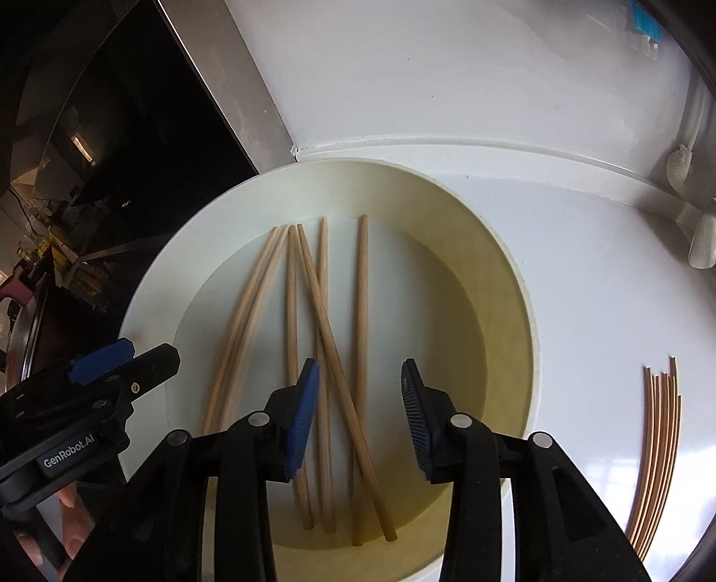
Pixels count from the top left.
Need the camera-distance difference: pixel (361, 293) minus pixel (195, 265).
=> -35 mm
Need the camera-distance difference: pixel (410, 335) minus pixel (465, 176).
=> -88 mm
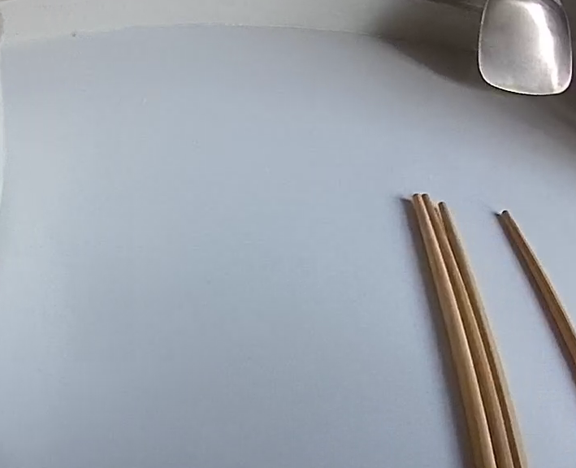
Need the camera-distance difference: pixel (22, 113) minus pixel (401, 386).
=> 94 mm
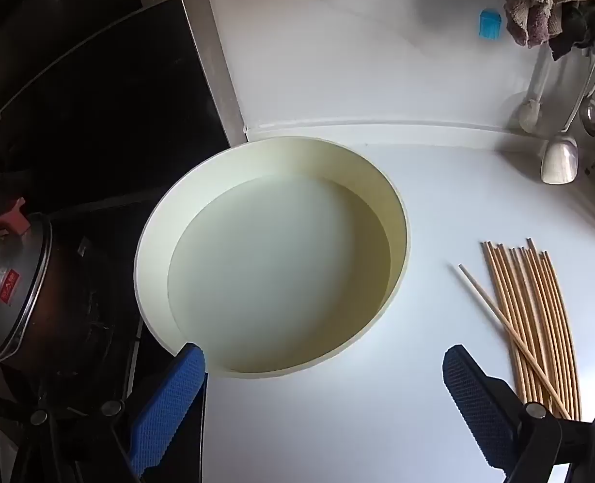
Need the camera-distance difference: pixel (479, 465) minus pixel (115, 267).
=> -196 mm
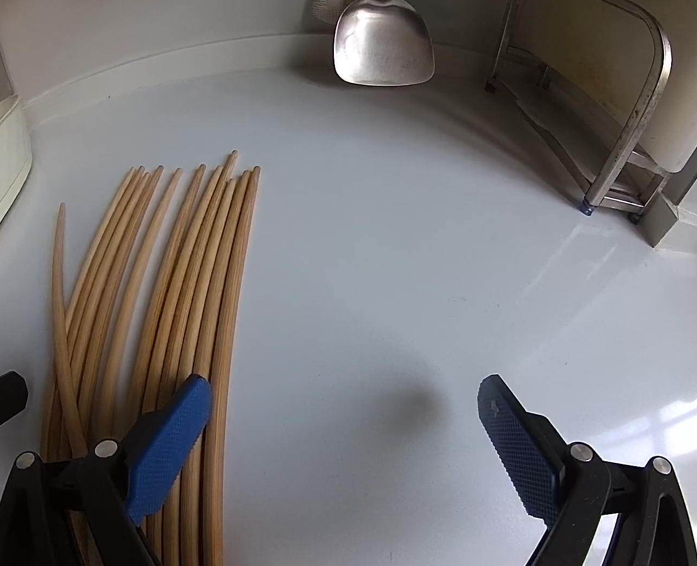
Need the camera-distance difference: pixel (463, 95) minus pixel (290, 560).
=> 217 mm
